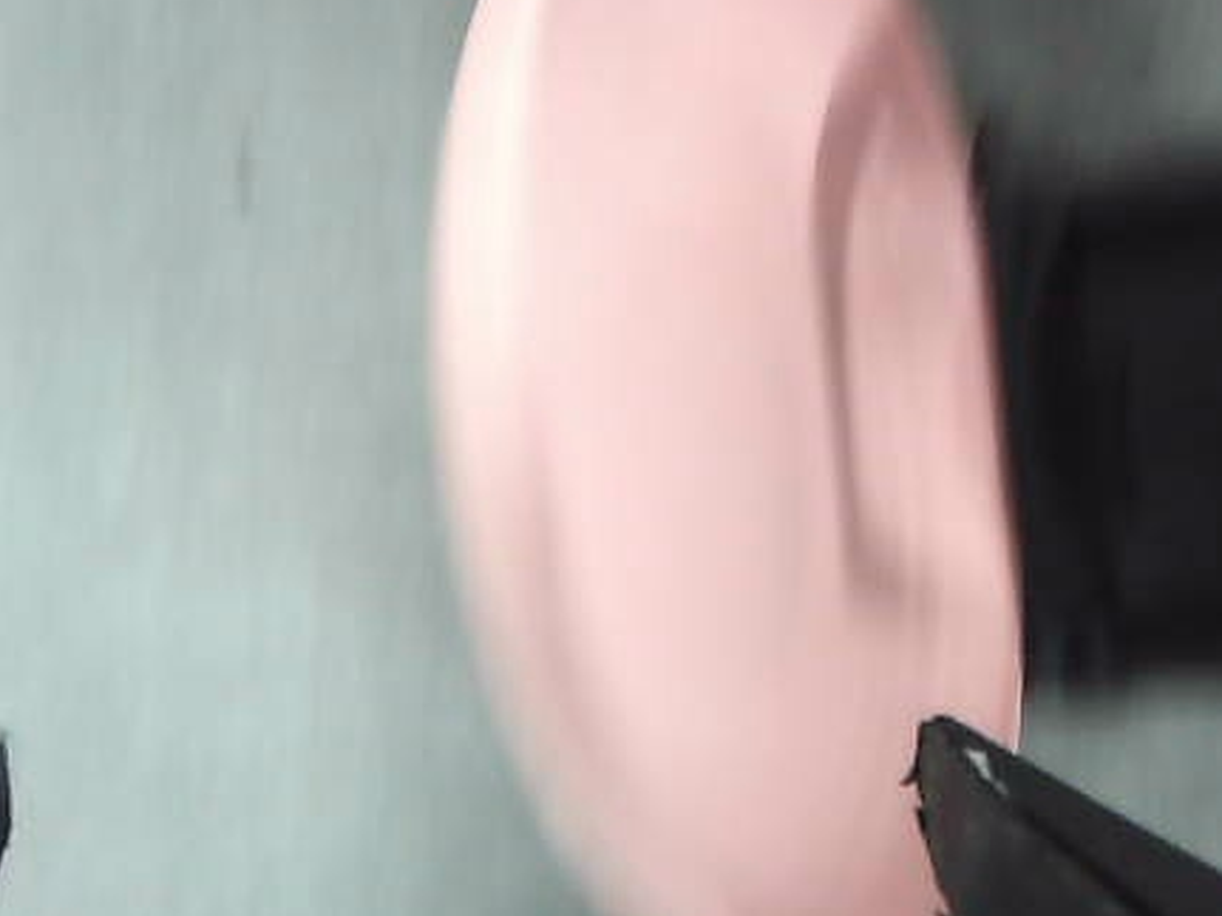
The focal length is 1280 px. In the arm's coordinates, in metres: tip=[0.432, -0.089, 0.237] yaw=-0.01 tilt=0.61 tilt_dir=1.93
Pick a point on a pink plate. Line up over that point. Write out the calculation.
Pink plate: at (718, 483)
Spot straight below the gripper: (580, 752)
Gap right in the image ≈ 0.018 m
Gap up in the image ≈ 0.046 m
Image right, in the arm's axes = (cos(yaw), sin(yaw)) = (cos(-0.01), sin(-0.01)) = (1.000, -0.010)
Image up, in the arm's axes = (-sin(yaw), cos(yaw)) = (0.010, 1.000)
Move = gap right × image right + gap up × image up = 0.018 × (1.000, -0.010) + 0.046 × (0.010, 1.000) = (0.018, 0.046) m
New position = tip + move = (0.432, -0.089) + (0.018, 0.046) = (0.450, -0.043) m
Distance to move = √(0.018² + 0.046²) = 0.049 m
Already lined up (within 0.02 m)? 0.049 ≥ 0.02, so no
